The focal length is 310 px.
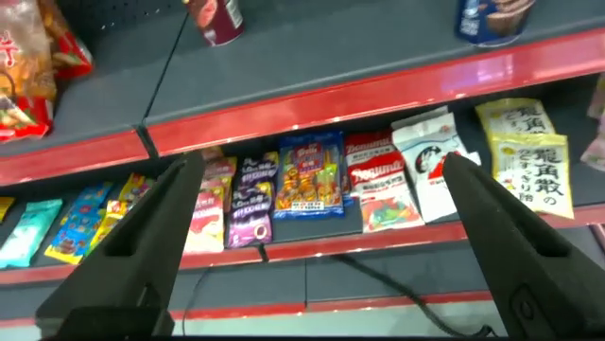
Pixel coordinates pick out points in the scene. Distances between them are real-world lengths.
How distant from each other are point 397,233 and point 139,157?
1.662ft

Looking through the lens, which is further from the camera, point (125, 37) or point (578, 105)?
point (578, 105)

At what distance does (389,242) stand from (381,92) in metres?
0.425

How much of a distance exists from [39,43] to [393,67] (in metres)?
0.514

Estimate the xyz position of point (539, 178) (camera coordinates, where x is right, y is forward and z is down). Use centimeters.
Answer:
(47.1, 61.8, -0.4)

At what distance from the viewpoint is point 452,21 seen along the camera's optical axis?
1.109 feet

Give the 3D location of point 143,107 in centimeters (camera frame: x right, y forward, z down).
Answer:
(-21.2, 41.4, -9.6)

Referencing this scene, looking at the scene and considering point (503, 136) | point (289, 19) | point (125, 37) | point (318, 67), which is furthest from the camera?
point (503, 136)

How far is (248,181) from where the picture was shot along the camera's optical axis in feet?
2.665

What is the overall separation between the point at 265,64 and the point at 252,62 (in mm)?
21

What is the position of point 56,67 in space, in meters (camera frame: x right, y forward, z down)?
(-0.420, 0.530, -0.192)

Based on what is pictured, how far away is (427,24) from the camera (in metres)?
0.348

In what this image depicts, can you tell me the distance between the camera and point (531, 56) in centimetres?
30.3

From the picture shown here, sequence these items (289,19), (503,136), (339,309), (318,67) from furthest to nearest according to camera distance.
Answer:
(339,309) > (503,136) > (289,19) > (318,67)

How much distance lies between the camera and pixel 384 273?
39.33 inches

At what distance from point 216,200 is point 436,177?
0.515 metres

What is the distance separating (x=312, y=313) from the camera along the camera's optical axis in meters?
1.050

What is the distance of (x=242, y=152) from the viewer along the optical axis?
876 millimetres

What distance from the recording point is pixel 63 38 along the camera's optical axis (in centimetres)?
50.6

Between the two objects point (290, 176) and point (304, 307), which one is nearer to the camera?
point (290, 176)

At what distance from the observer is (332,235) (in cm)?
68.5

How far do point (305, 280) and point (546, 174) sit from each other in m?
0.729

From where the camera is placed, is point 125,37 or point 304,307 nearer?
point 125,37
